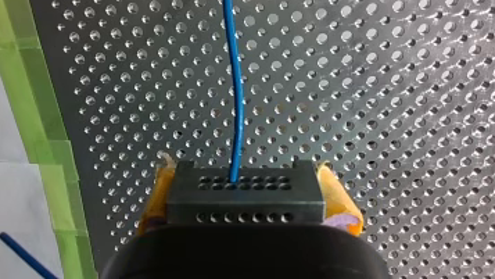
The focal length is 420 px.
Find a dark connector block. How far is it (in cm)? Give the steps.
Pixel: (247, 201)
Edge pixels: (168, 193), (320, 191)
Apparent size = sqrt((320 - 168)^2 + (193 - 191)^2) = 152 px
Real size ≈ 3.9 cm
Depth = focal length * real size / apparent size = 420 * 3.9 / 152 = 10.8 cm
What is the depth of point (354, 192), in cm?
40.0
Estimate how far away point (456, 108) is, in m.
0.361
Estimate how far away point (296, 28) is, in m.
0.351
